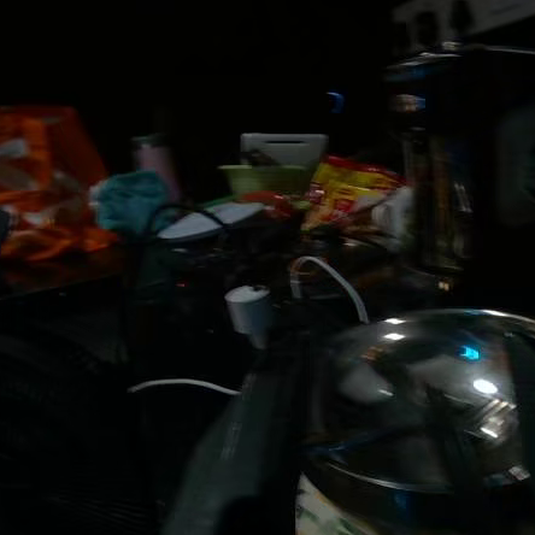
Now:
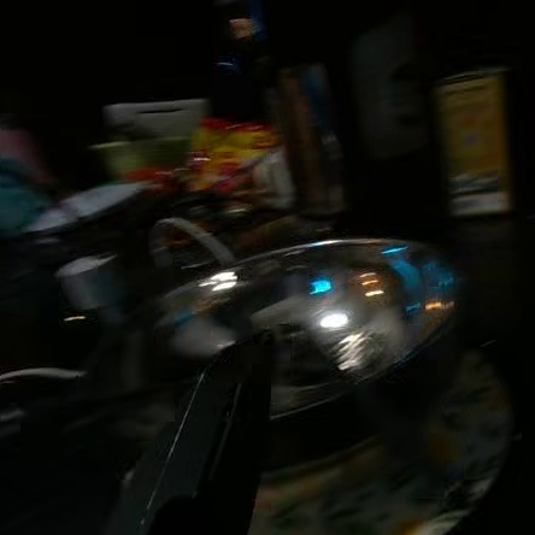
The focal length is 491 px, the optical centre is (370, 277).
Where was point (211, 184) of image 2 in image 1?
[327, 217]
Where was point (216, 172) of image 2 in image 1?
[332, 206]
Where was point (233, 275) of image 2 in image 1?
[394, 327]
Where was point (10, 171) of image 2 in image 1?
[151, 183]
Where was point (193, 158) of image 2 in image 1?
[314, 190]
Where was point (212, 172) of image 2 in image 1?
[329, 206]
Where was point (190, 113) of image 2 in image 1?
[310, 147]
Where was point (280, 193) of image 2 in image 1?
[391, 234]
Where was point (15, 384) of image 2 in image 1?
[173, 388]
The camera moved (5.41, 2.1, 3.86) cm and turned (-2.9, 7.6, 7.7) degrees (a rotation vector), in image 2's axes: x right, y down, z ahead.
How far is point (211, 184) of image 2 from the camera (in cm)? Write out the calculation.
In image 1: (327, 217)
Lens distortion: small
Corrected for the turn = (327, 217) rotated by (2.9, -7.6, -7.7) degrees = (250, 201)
Shift in x = 250 - 211 = 39 px
Pixels from centre = 250 - 370 = -120 px
Depth = (focal length · move right - pixels from centre · move ahead) / shift = (491 · 5.41 - (-120) · 3.86) / 39 = (2656.31 - (-463.2)) / 39 = 3119.51 / 39 = 80.0 cm
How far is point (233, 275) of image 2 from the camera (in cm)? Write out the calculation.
In image 1: (394, 327)
Lens distortion: small
Corrected for the turn = (394, 327) rotated by (2.9, -7.6, -7.7) degrees = (334, 303)
Shift in x = 334 - 233 = 101 px
Pixels from centre = 334 - 370 = -36 px
Depth = (focal length · move right - pixels from centre · move ahead) / shift = (491 · 5.41 - (-36) · 3.86) / 101 = (2656.31 - (-138.96)) / 101 = 2795.27 / 101 = 27.7 cm
